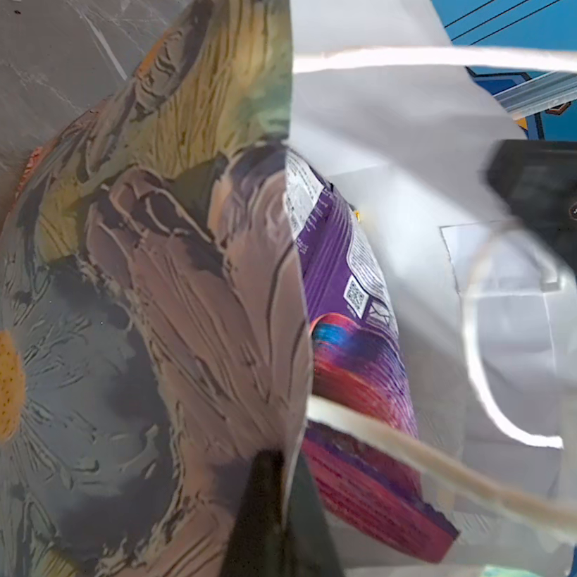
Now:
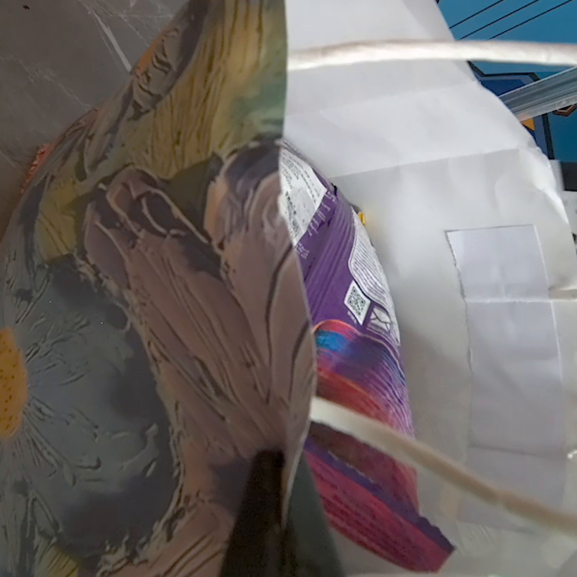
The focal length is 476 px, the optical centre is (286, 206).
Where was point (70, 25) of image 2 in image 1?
[62, 29]
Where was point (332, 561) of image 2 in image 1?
on the gripper
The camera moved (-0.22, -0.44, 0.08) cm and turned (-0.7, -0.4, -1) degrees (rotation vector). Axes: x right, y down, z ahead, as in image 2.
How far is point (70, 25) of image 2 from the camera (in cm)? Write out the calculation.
Same point in image 1: (62, 29)
Lens distortion: small, but non-square pixels can throw off triangulation
Depth by eye ≈ 34.5 cm
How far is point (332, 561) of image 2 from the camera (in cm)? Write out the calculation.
Same point in image 1: it moves with the camera, so can't triangulate
Depth by eye ≈ 6.7 cm
